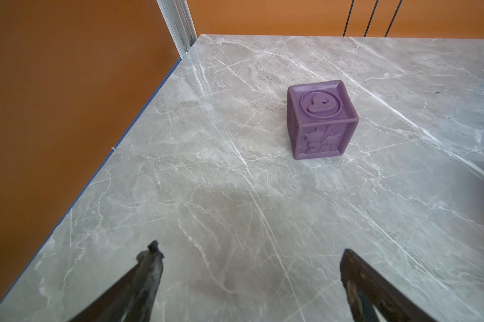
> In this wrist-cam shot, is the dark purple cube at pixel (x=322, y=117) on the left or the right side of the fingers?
right
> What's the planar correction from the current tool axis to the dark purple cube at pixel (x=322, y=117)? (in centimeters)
6.5 to the right, then 4.2 up
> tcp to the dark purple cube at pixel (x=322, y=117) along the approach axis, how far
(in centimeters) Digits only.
10.4
